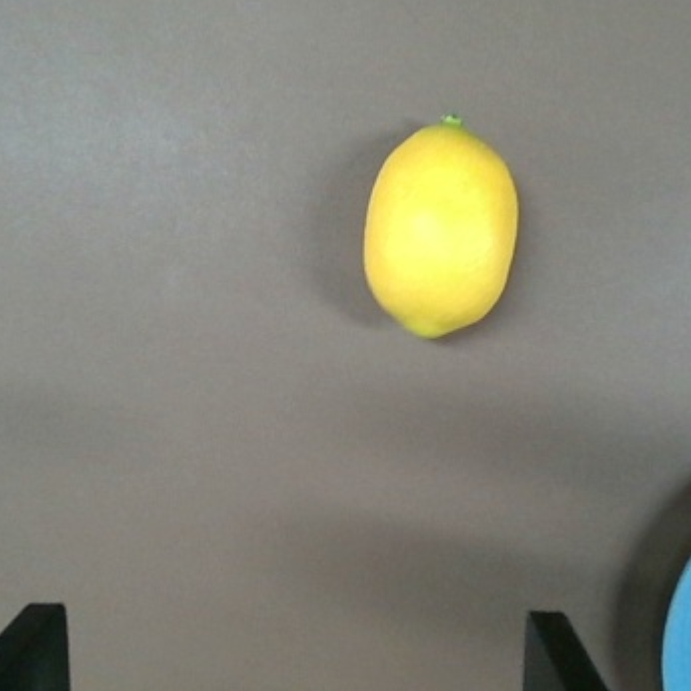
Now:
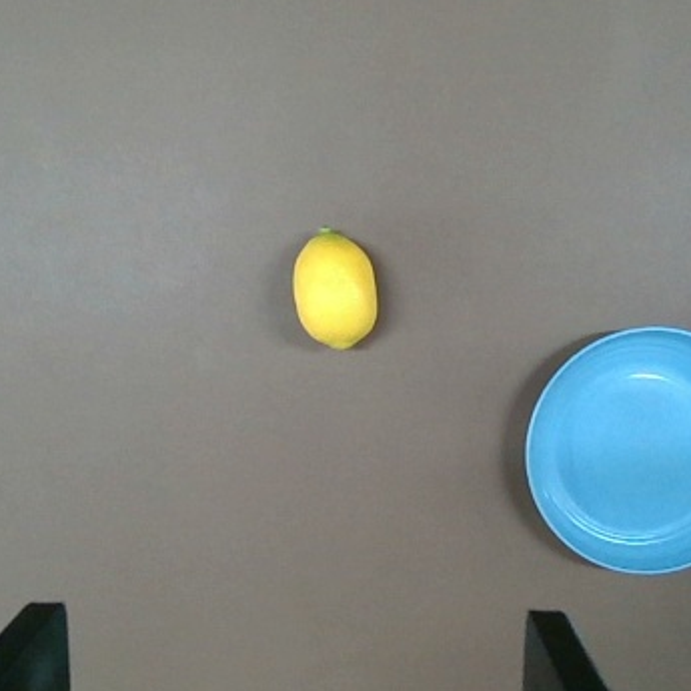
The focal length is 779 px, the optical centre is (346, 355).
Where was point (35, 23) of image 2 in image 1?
out of view
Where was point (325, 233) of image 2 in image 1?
[451, 124]
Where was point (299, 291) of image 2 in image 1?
[380, 208]
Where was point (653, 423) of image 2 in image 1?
out of view
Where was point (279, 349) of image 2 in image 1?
[312, 305]
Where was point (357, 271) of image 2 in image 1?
[496, 201]
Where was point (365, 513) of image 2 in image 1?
[373, 614]
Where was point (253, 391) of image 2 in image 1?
[247, 363]
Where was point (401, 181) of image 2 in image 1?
[603, 81]
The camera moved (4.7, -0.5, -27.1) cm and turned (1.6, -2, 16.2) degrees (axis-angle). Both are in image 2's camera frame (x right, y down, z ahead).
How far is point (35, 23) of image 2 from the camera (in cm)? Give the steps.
Same point in image 1: out of view, so can't triangulate
Depth by eye: about 61.5 cm
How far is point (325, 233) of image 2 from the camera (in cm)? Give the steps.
Same point in image 1: (451, 124)
Lens distortion: small
Without the rotation = (451, 124) rotated by (-1.6, 2, -16.2) degrees = (412, 123)
Shift in y = 123 - 233 = -110 px
Pixels from centre = 123 - 355 = -232 px
Depth = (focal length * move down - pixels from centre * move ahead) / shift = (779 * (-0.5) - (-232) * (-27.1)) / (-110) = (-389.5 - 6287.2) / (-110) = -6676.7 / (-110) = 60.7 cm
